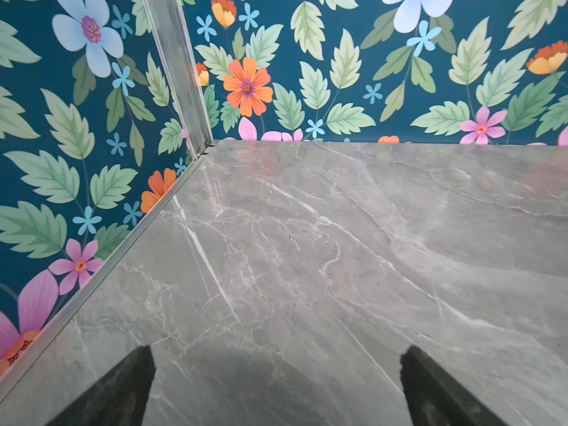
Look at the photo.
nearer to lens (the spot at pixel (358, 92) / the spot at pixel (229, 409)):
spot at pixel (229, 409)
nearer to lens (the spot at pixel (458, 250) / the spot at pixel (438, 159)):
spot at pixel (458, 250)
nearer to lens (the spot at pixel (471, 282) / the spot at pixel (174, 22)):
spot at pixel (471, 282)
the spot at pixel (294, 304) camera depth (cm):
21.0
